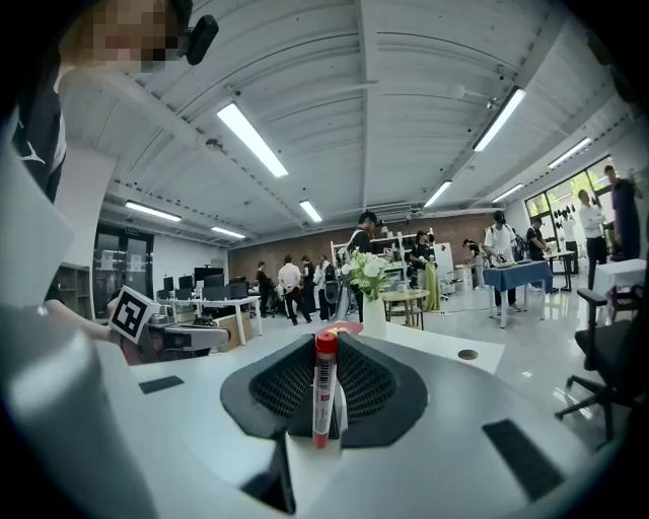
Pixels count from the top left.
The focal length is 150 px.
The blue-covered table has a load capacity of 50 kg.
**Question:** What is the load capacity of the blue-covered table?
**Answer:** 50 kg

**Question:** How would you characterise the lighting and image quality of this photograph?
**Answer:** The room is brightly lit by ceiling lights, and the image has strong fisheye distortion with dark corners.

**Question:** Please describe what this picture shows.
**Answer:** The picture shows a wide-angle view from a gripper in a bright, open indoor workspace, with a red-capped marker in front, white flowers beyond it, and several people standing among tables and desks in the background.

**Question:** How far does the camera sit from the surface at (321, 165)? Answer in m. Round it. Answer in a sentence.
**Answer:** The image puts the surface at (321, 165) at a depth of 2.4 meters.

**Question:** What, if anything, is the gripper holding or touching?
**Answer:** The gripper is holding a red-capped marker upright between its dark, ridged fingers.

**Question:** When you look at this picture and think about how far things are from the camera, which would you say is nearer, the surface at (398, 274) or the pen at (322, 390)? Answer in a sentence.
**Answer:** Of the pen at (322, 390) and the surface at (398, 274), the one nearer the lens is the pen at (322, 390).

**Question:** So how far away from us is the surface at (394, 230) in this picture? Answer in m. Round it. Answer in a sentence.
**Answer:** By my estimate, the surface at (394, 230) is 4.2 meters from the camera.

